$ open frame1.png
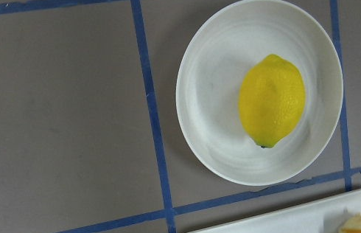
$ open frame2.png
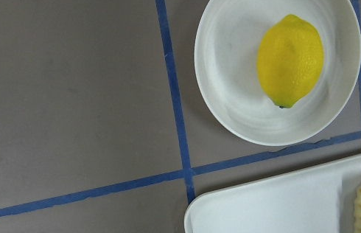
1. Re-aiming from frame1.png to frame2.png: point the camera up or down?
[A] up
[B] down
B
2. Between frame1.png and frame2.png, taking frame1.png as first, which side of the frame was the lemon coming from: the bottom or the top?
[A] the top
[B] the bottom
B
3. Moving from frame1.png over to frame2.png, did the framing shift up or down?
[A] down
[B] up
A
